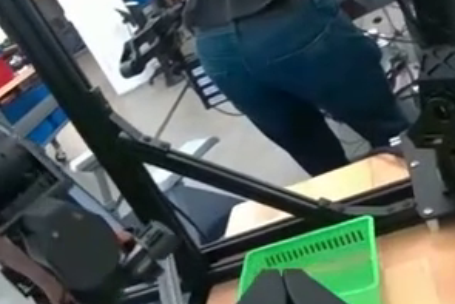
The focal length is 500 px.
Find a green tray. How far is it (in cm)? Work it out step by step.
Position in the image: (335, 252)
Edge pixels: (261, 247), (378, 271)
Size in pixels = sqrt((378 - 261)**2 + (271 - 247)**2) = 119 px
Real size ~ 13.3 cm
Distance from the camera = focal length * real size / size in pixels = 500 * 13.3 / 119 = 55.9 cm
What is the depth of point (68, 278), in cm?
33.7
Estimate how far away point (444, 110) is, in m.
0.49
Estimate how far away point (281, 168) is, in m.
2.51
